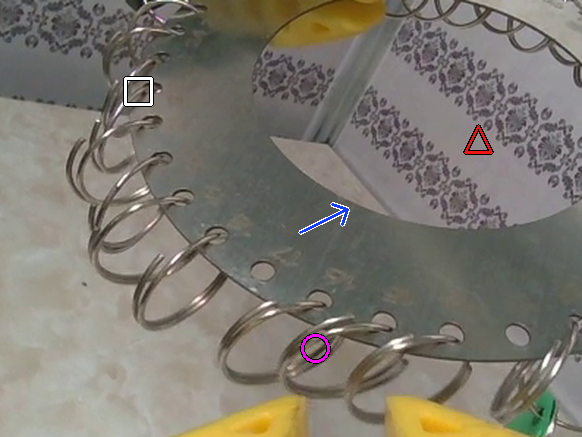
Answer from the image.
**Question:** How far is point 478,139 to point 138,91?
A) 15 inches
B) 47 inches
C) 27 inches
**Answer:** C

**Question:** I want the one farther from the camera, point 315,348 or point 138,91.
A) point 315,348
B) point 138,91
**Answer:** B

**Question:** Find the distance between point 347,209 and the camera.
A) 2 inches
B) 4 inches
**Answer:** B

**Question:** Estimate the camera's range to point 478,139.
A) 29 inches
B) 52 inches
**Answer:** A

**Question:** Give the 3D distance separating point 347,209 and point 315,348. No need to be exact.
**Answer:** 1 inch

